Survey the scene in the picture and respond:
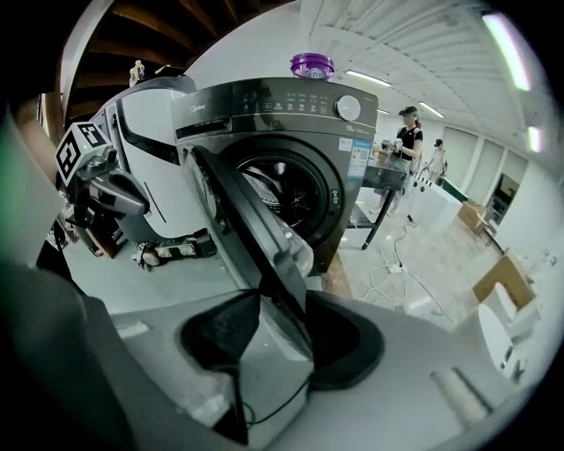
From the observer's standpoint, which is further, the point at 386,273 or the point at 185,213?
the point at 386,273

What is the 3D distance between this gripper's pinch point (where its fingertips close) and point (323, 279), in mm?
731

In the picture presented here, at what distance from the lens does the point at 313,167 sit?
1.189 ft

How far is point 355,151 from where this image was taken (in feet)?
1.043

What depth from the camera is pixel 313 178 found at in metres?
0.388

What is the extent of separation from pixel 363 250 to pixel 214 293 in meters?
1.373

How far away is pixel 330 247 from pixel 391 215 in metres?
1.886

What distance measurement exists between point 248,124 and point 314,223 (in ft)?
1.285

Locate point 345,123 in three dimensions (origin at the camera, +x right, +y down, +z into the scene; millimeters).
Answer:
(161, -267, 273)

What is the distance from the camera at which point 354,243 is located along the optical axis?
1.313m

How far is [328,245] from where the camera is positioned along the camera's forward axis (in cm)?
57.8

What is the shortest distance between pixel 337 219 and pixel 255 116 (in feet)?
1.383

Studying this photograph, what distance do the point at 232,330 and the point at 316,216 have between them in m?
0.463

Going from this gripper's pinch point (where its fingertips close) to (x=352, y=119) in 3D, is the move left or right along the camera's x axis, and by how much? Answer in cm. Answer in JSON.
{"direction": "right", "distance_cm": 18.0}

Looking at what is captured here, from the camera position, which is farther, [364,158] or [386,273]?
[386,273]

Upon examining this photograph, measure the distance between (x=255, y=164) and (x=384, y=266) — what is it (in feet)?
4.703

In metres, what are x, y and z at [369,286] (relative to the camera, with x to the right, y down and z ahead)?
(0.736, 0.505, 0.964)

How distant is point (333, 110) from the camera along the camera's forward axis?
0.831ft

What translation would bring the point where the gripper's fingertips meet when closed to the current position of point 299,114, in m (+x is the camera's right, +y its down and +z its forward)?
(0.046, -0.324, 0.157)

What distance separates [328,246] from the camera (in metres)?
0.583

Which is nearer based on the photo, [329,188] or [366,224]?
[329,188]

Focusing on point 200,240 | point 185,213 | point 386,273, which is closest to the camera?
point 185,213

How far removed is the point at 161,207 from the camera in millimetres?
536

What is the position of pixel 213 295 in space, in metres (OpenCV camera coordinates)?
(-0.400, 0.393, 0.670)

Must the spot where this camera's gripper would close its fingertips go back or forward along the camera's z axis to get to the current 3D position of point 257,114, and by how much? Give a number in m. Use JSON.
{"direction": "forward", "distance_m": 0.155}

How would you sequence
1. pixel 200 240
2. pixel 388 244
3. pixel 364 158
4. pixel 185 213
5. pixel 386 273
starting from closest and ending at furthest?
pixel 364 158 → pixel 185 213 → pixel 200 240 → pixel 386 273 → pixel 388 244

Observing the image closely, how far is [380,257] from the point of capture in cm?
118.8
